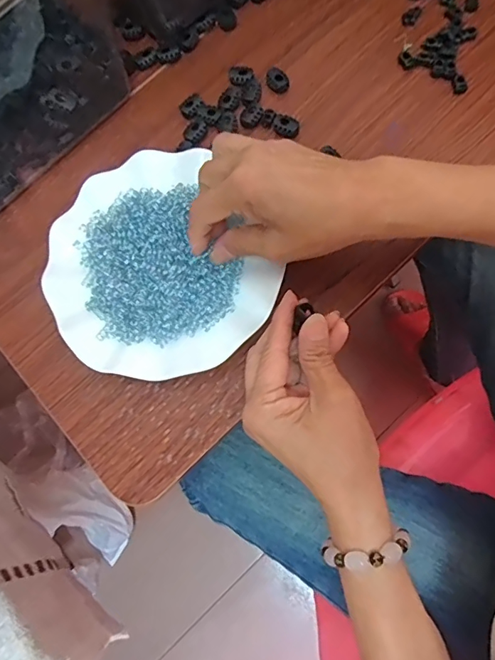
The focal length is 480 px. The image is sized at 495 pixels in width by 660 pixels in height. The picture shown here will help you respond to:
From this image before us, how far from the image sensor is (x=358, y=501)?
274 millimetres

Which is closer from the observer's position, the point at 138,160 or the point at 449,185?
the point at 449,185

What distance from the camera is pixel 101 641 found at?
0.407m

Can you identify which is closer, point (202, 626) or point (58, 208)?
point (58, 208)

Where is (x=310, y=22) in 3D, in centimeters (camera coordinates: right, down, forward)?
(5.9, -28.7, 44.3)

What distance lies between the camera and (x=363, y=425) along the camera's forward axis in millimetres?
281

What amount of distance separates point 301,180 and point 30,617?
14.85 inches

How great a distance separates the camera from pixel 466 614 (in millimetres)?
390

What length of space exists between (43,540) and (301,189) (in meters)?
0.410

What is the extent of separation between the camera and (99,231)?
1.210ft

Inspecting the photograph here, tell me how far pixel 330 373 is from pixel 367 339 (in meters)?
0.602

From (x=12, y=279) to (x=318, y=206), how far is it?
0.878 feet

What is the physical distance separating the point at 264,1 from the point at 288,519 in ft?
1.564

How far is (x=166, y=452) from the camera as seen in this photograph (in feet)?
1.154

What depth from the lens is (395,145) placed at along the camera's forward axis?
0.395 metres

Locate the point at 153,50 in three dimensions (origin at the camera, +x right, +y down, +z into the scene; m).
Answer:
(-0.086, -0.254, 0.433)

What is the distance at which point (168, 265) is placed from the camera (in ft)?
1.153

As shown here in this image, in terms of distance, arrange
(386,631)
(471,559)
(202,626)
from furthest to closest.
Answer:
(202,626), (471,559), (386,631)

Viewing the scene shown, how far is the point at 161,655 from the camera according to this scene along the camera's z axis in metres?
0.764

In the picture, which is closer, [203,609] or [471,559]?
[471,559]

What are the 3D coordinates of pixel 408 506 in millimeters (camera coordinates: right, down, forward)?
(149, 163, 439)

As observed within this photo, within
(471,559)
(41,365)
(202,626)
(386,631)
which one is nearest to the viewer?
(386,631)

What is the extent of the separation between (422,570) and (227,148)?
37.7 centimetres
